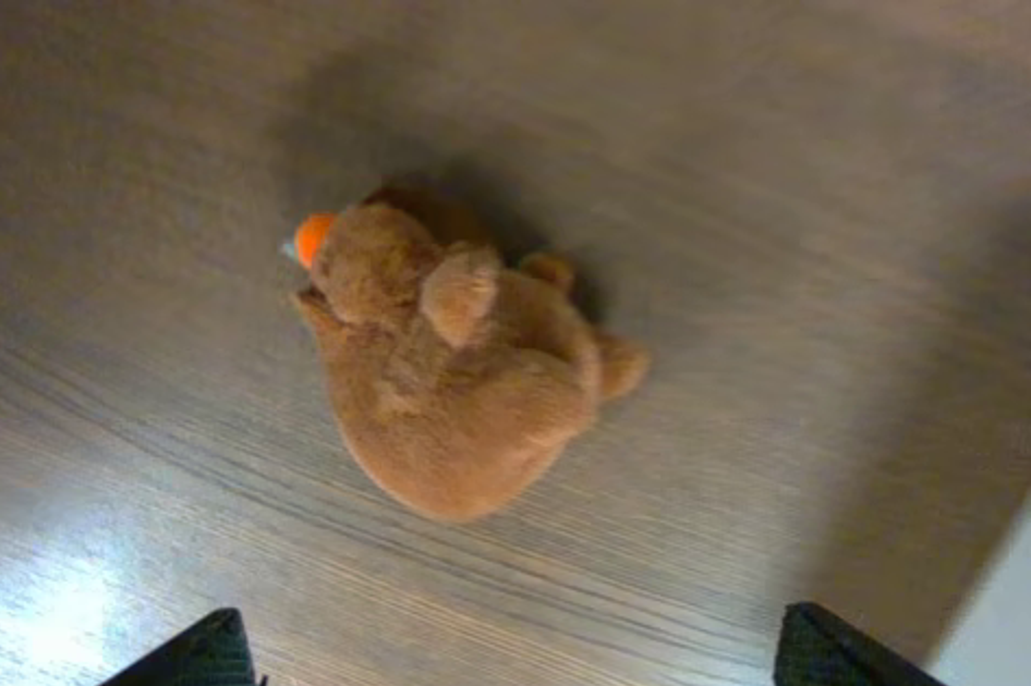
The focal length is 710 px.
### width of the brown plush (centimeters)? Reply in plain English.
The estimated width of the brown plush is 10.8 cm.

